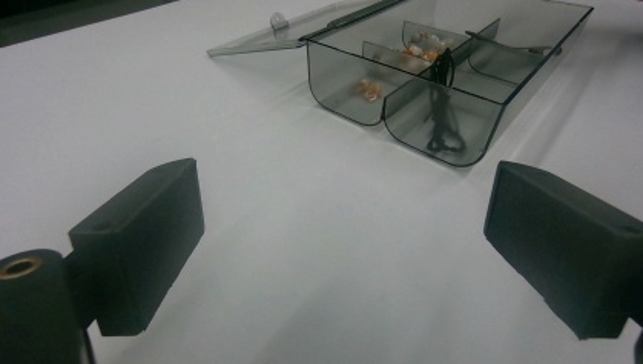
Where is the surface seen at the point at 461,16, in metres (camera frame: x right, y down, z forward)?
(0.128, -0.152, 0.304)

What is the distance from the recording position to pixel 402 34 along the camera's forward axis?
288 mm

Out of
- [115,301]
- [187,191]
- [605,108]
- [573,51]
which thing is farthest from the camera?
[573,51]

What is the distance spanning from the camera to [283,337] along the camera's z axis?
11.9 cm

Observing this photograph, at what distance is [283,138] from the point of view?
0.681 feet

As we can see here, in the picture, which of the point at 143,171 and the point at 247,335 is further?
the point at 143,171

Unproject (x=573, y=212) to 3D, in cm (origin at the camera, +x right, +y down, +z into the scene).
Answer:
(5.1, 0.6, 6.7)

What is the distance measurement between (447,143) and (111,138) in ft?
0.666

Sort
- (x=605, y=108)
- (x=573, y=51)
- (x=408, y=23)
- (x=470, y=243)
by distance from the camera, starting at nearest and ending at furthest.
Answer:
(x=470, y=243) < (x=605, y=108) < (x=408, y=23) < (x=573, y=51)

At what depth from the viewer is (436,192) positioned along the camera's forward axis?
0.172 metres

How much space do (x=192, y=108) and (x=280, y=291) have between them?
15.9 cm

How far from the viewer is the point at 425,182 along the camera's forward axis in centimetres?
17.8

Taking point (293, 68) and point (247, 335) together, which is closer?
point (247, 335)

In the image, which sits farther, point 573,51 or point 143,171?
point 573,51

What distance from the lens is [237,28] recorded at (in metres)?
0.352

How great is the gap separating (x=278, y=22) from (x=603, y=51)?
307 millimetres

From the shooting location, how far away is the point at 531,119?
221 mm

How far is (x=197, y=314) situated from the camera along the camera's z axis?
0.126 meters

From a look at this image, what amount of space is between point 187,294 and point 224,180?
0.067 meters

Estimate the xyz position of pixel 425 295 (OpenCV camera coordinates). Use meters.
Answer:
(0.041, 0.045, 0.131)

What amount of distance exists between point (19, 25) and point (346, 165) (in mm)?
1739

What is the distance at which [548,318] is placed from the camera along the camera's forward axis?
0.406 feet

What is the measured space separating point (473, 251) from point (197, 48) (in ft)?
0.963
